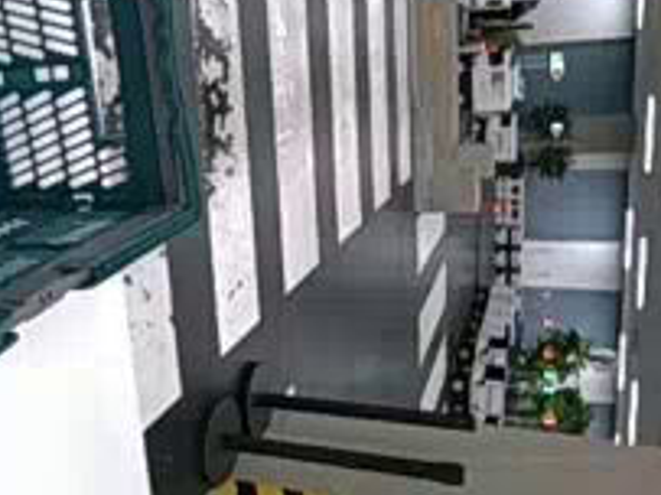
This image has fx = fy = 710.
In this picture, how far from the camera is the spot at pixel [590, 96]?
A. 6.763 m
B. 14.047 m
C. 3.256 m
B.
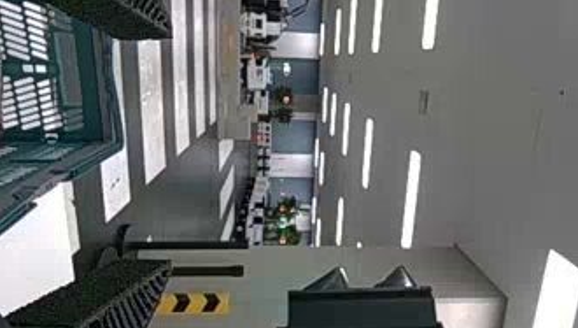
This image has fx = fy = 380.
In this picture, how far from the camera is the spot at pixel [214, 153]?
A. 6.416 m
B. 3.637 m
A.
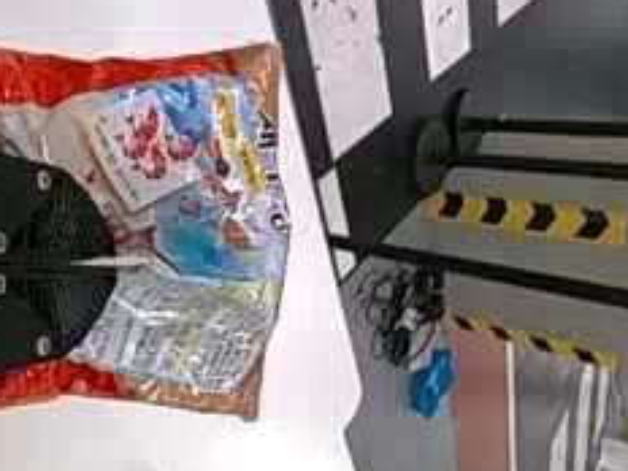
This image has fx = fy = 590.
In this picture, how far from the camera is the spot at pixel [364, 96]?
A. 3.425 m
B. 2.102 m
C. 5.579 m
B.
